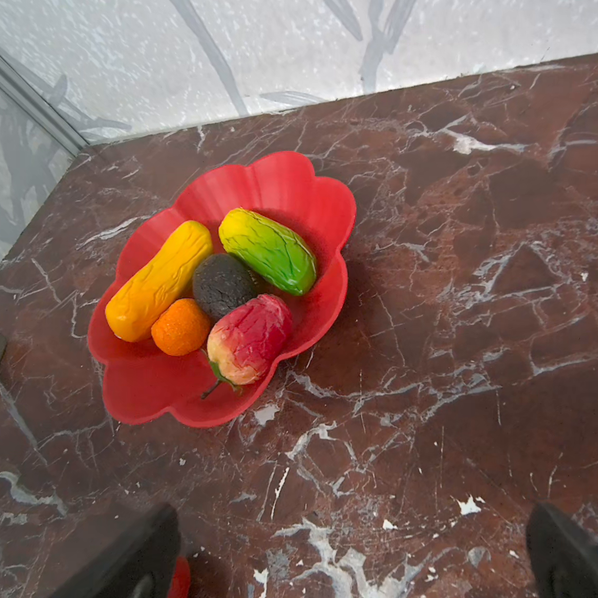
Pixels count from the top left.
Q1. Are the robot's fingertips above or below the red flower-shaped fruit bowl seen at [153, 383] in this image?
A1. Below.

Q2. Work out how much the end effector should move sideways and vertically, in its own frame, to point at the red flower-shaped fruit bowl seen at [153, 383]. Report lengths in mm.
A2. Left: 158mm, down: 91mm.

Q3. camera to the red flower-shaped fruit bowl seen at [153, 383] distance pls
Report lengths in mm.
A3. 294mm.

